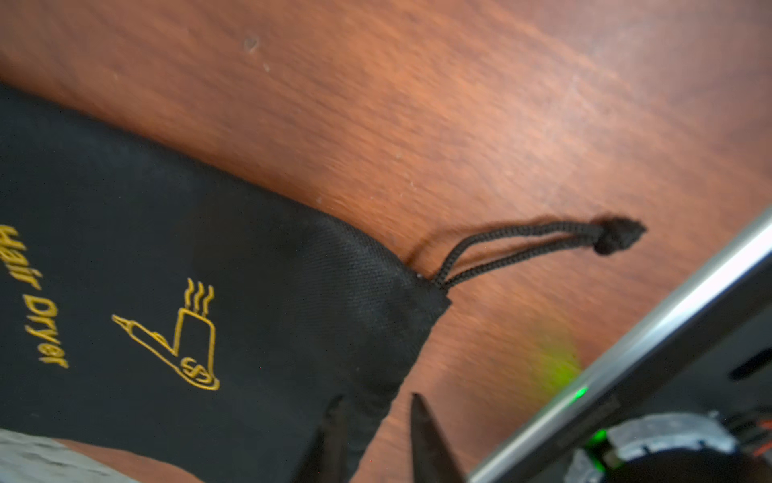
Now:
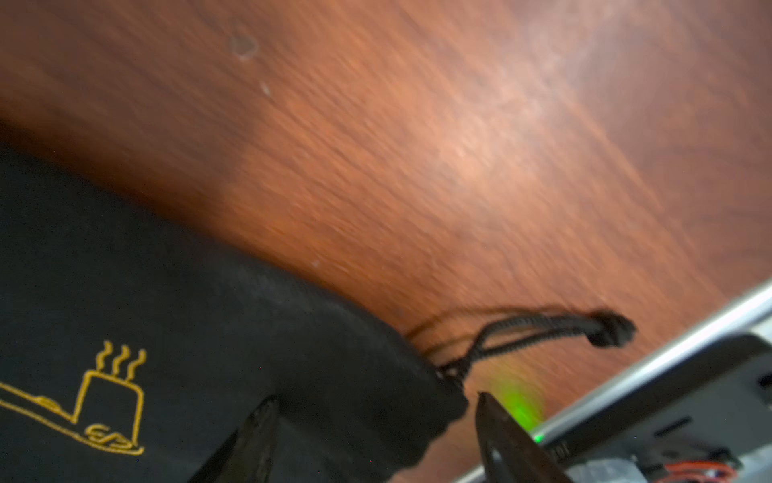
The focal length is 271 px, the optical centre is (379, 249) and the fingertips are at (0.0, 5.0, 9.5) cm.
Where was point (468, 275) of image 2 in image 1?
[447, 195]
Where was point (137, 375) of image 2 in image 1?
[209, 310]
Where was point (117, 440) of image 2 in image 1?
[201, 374]
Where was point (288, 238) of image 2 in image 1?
[297, 181]
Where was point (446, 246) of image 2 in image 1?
[420, 169]
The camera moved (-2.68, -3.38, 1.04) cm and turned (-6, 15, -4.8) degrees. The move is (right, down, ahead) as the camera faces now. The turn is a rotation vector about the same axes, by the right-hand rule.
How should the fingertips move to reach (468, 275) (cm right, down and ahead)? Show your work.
In image 1: (447, 195)
Lens distortion: small
Corrected for the turn = (447, 195) rotated by (6, -15, 4.8) degrees = (381, 170)
Disparity in y = 170 - 275 = -105 px
Pixels from centre = 170 - 249 = -79 px
Depth = (focal length * move down - pixels from centre * move ahead) / disparity = (271 * (-3.38) - (-79) * 1.04) / (-105) = (-915.98 - (-82.16)) / (-105) = -833.82 / (-105) = 7.9 cm
Right of the camera = (x - centre x) * depth / focal length = (468 - 379) * 7.9 / 271 = 2.6 cm
Down from the camera = (y - centre y) * depth / focal length = (275 - 249) * 7.9 / 271 = 0.8 cm
From the fingertips = (right, down, depth) - fingertips = (2.6, 0.8, 7.9) - (0.0, 5.0, 9.5) = (2.6, -4.2, -1.6) cm
Would closing now pinch that exact spot? no
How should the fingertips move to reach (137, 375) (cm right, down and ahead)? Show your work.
In image 1: (209, 310)
Lens distortion: small
Corrected for the turn = (209, 310) rotated by (6, -15, 4.8) degrees = (87, 271)
Disparity in y = 271 - 375 = -104 px
Pixels from centre = 271 - 249 = 22 px
Depth = (focal length * move down - pixels from centre * move ahead) / disparity = (271 * (-3.38) - 22 * 1.04) / (-104) = (-915.98 - 22.88) / (-104) = -938.86 / (-104) = 9.0 cm
Right of the camera ~ -8.1 cm
Down from the camera ~ 3.9 cm
From the fingertips = (right, down, depth) - fingertips = (-8.1, 3.9, 9.0) - (0.0, 5.0, 9.5) = (-8.1, -1.1, -0.5) cm
Would closing now pinch that exact spot? no
